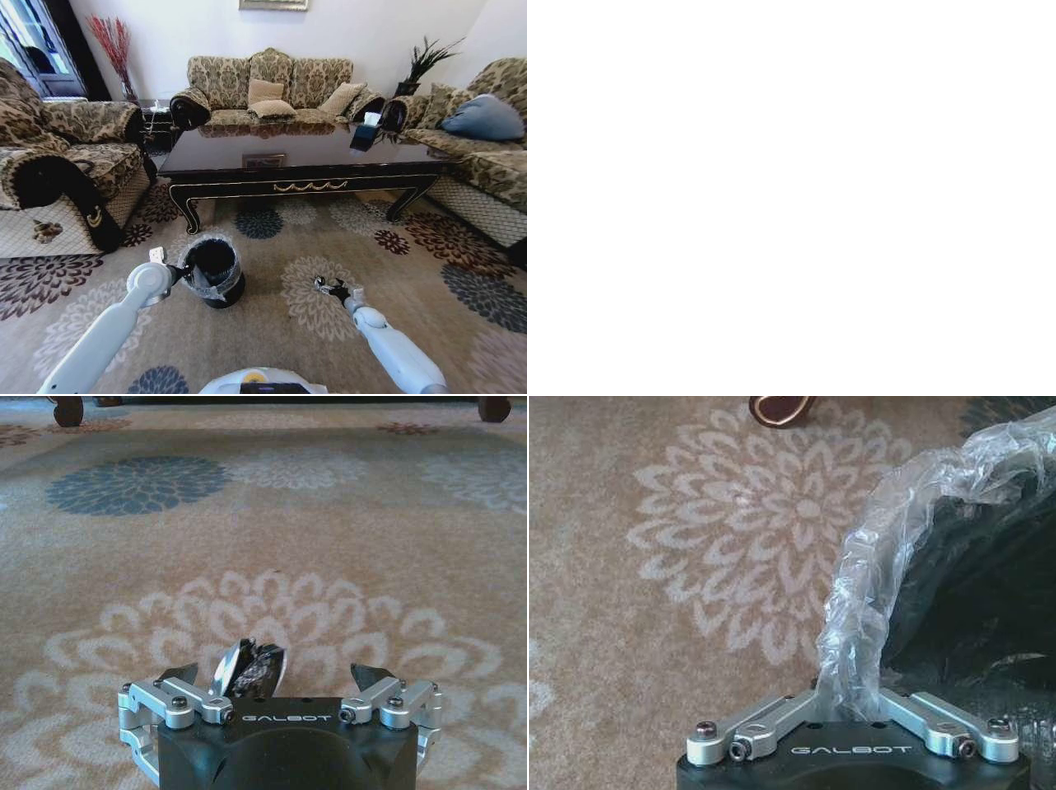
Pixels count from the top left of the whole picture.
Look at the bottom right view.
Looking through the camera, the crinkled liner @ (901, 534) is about 0.16 meters away.
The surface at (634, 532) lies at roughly 0.55 meters from the camera.
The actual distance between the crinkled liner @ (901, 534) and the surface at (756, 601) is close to 0.37 meters.
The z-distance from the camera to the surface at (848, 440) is 0.66 meters.
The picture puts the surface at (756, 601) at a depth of 0.52 meters.
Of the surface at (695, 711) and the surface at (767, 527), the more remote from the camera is the surface at (767, 527).
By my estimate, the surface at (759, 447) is 0.64 meters from the camera.
